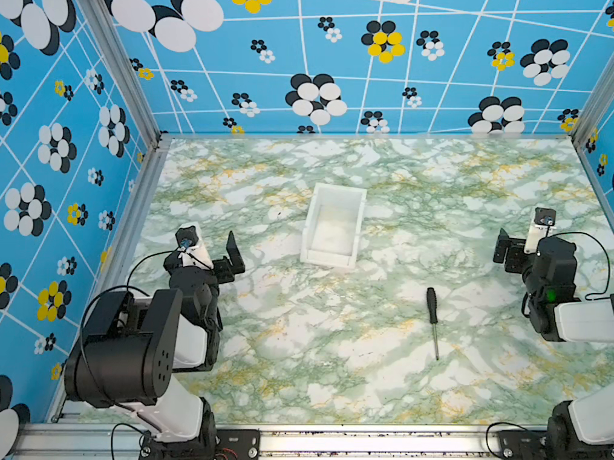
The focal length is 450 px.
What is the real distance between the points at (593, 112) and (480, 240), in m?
0.484
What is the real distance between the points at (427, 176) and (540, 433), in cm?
59.0
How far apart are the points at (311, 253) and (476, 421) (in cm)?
44.2
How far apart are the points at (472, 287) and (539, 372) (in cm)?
19.4
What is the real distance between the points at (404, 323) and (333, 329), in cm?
14.4
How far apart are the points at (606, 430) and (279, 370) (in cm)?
53.2
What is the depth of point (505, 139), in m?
1.222
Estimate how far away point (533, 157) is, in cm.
117.6
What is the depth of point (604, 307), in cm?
58.2
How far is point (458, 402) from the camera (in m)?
0.806
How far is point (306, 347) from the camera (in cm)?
87.0
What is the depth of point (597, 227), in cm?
103.6
